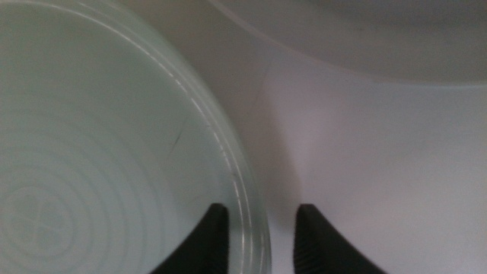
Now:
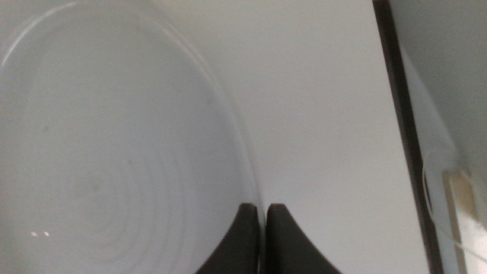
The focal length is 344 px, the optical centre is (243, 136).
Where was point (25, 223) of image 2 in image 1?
out of view
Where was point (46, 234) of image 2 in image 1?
out of view
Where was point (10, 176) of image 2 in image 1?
out of view
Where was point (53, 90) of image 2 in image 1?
out of view
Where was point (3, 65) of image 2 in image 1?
out of view
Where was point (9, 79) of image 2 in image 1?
out of view
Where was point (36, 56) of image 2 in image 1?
out of view
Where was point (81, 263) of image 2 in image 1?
out of view
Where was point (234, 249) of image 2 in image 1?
on the gripper
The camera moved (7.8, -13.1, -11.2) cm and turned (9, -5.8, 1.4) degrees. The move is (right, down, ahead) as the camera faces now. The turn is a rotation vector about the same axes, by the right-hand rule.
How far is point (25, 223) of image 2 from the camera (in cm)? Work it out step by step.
Same point in image 1: out of view, so can't triangulate
Depth ≈ 17.0 cm
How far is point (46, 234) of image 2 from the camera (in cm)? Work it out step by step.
Same point in image 1: out of view, so can't triangulate
Depth ≈ 16.8 cm
